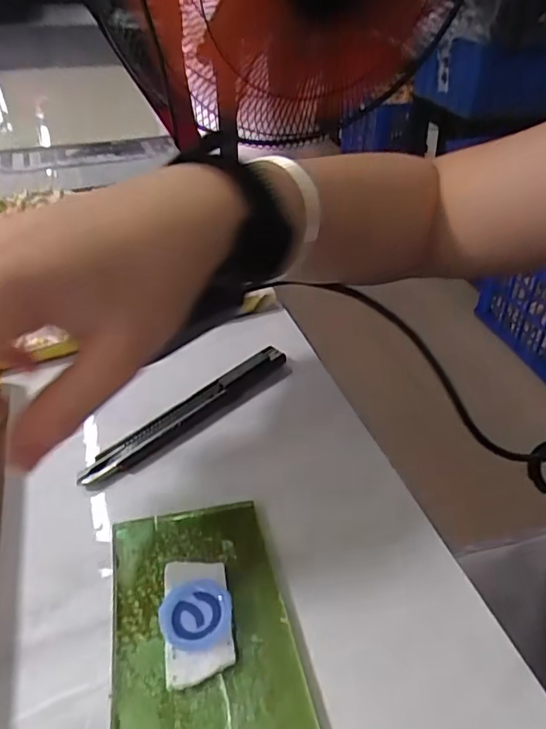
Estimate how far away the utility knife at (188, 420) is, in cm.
29.2
